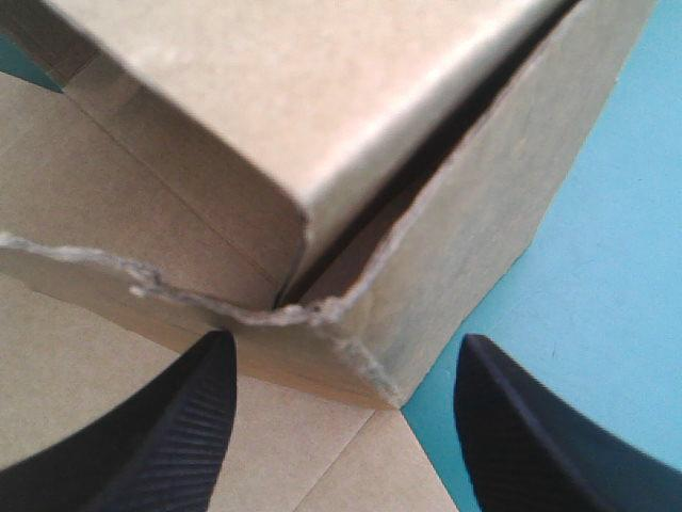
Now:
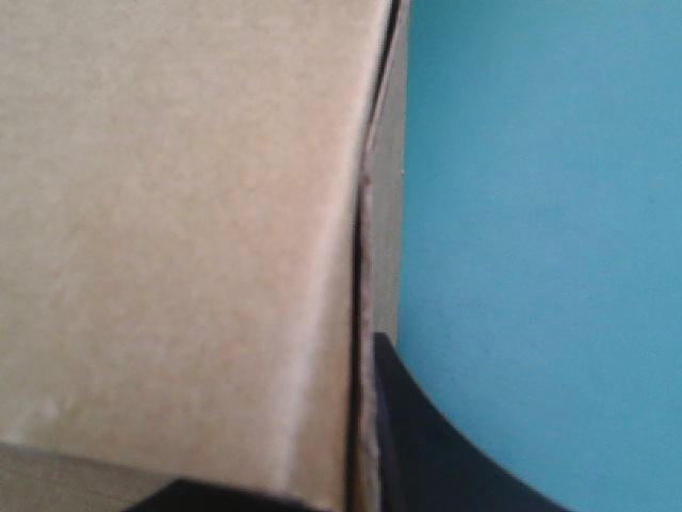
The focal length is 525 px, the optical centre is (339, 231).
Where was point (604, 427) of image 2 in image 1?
out of view
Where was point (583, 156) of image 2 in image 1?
out of view
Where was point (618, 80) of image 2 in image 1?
out of view
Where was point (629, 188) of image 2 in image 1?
out of view
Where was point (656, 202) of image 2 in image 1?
out of view
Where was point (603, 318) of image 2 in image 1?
out of view
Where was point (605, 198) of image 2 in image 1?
out of view
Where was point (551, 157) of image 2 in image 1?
out of view
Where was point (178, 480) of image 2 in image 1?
on the gripper
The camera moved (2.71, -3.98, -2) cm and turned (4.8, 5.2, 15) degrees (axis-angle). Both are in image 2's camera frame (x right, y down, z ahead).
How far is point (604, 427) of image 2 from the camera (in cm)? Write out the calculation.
Match in image 1: out of view, so can't triangulate
Estimated depth ~ 25.4 cm
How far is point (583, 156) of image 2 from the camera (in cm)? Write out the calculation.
Match in image 1: out of view, so can't triangulate
Estimated depth ~ 29.7 cm
